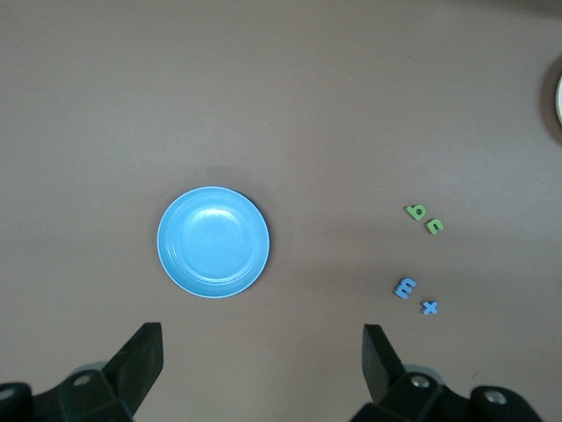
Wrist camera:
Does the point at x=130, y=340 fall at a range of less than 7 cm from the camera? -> No
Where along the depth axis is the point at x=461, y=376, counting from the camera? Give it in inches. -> Approx. 25.3 in
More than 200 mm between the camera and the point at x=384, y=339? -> No
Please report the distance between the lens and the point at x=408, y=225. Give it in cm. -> Approx. 61.8 cm
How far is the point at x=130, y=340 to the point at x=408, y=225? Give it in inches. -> Approx. 22.2 in
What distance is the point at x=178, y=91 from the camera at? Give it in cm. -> Approx. 60.0 cm
